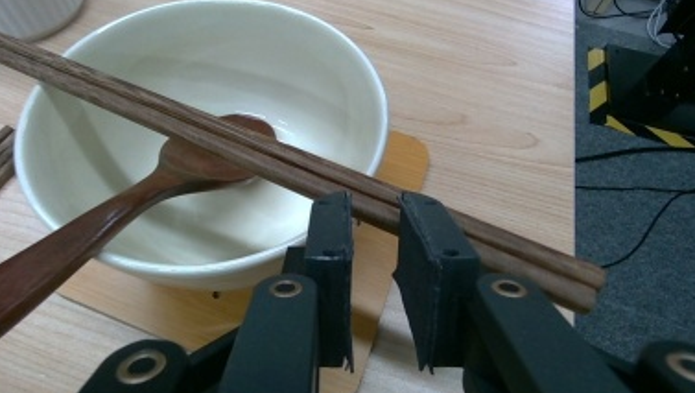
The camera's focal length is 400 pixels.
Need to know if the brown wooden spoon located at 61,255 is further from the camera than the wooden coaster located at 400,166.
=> No
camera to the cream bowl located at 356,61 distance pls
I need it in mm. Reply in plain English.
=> In this image, the depth of the cream bowl located at 356,61 is roughly 154 millimeters.
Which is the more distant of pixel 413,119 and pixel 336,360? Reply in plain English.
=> Between pixel 336,360 and pixel 413,119, the one that lies farther from the camera is pixel 413,119.
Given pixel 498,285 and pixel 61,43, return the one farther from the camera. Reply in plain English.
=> Comparing pixel 498,285 with pixel 61,43, the object at greater depth is pixel 61,43.
